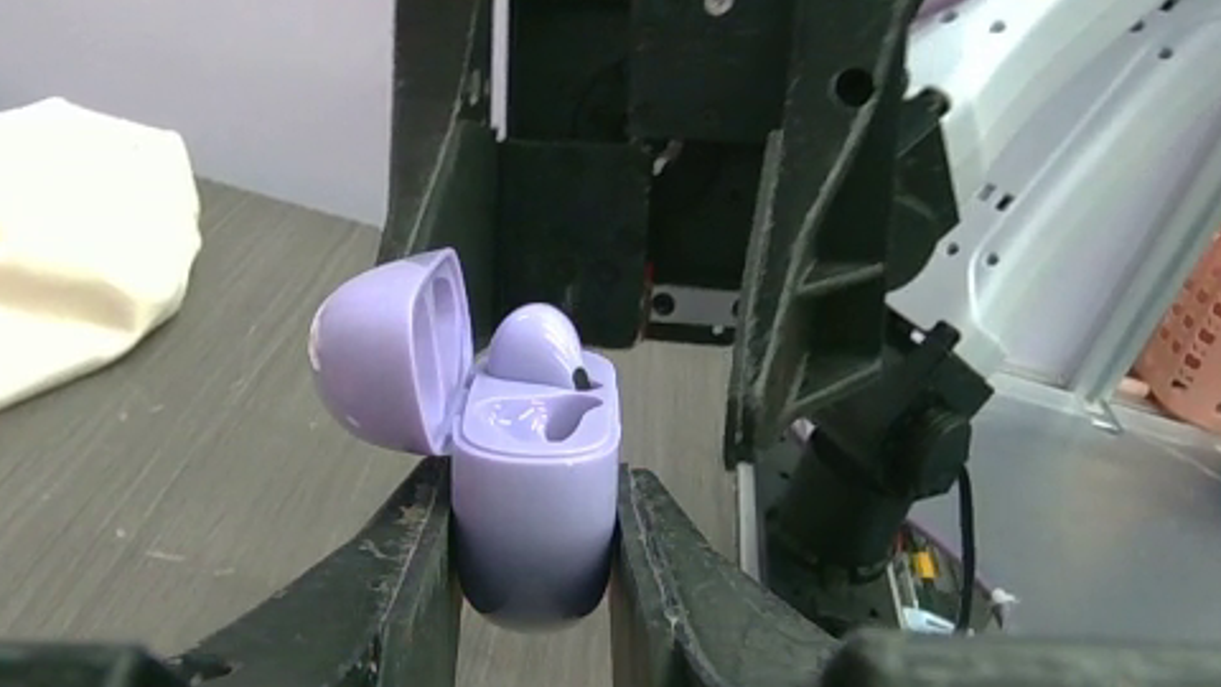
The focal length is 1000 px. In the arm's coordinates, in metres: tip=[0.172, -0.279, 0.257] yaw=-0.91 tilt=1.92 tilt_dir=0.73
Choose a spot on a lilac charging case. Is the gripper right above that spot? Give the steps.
Lilac charging case: at (532, 446)
Where the gripper would land: (527, 480)
Offset right in the image ≈ -0.003 m
Offset up in the image ≈ -0.025 m, after correcting for the viewing angle (in raw pixels, the point is above the landing spot)
Image right, in the arm's axes = (cos(yaw), sin(yaw)) = (cos(-0.91), sin(-0.91)) = (0.614, -0.790)
Image up, in the arm's axes = (-sin(yaw), cos(yaw)) = (0.790, 0.614)
Move = offset right × image right + offset up × image up = -0.003 × (0.614, -0.790) + (-0.025) × (0.790, 0.614) = (-0.022, -0.013) m
Goal = tip + move = (0.172, -0.279) + (-0.022, -0.013) = (0.150, -0.292) m
Length of the move = √((-0.022)² + (-0.013)²) = 0.026 m
Lined up (within 0.02 m)? 0.026 ≥ 0.02, so no
